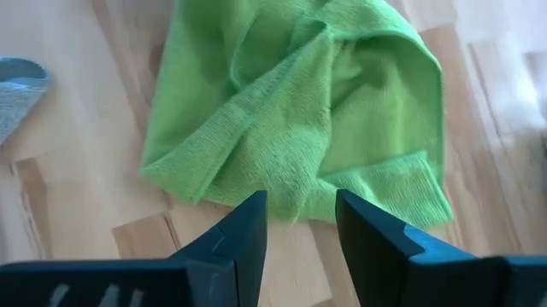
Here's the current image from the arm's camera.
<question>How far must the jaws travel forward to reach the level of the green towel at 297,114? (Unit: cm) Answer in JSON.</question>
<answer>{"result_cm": 8.3}</answer>
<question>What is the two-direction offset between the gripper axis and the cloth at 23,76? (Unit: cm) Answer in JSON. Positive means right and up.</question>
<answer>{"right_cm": -17.8, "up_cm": 4.1}</answer>
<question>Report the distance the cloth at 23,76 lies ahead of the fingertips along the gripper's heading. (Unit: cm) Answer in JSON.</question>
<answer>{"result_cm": 9.0}</answer>
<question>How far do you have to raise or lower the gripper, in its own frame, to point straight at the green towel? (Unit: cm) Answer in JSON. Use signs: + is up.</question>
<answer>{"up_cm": 1.7}</answer>
